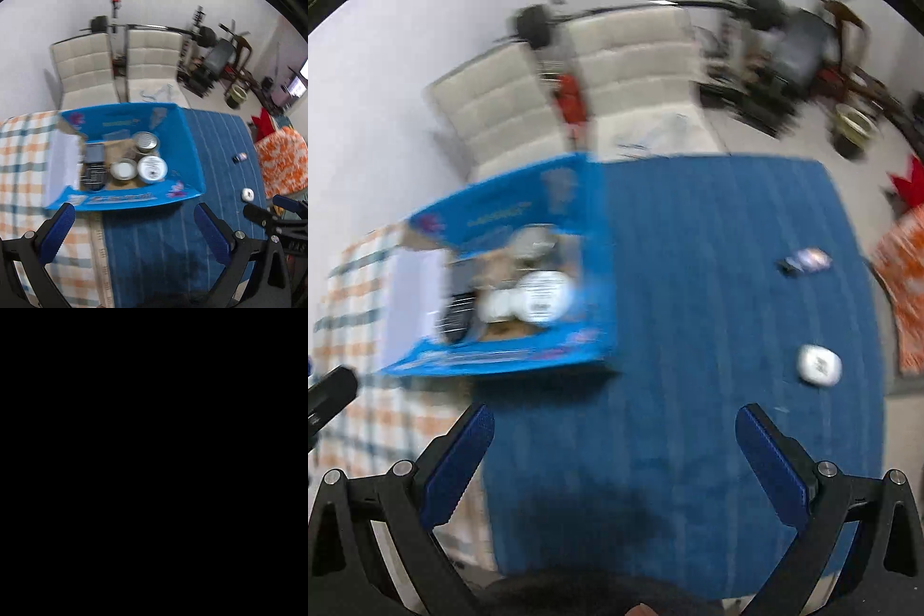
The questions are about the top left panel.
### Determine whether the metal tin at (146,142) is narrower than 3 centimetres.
No.

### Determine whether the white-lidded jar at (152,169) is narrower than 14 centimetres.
Yes.

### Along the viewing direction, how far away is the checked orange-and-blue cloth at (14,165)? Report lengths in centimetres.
38.6 centimetres.

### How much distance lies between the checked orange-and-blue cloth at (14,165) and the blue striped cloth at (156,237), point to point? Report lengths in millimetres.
513 millimetres.

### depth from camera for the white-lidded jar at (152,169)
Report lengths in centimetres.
35.9 centimetres.

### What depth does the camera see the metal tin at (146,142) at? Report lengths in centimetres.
36.9 centimetres.

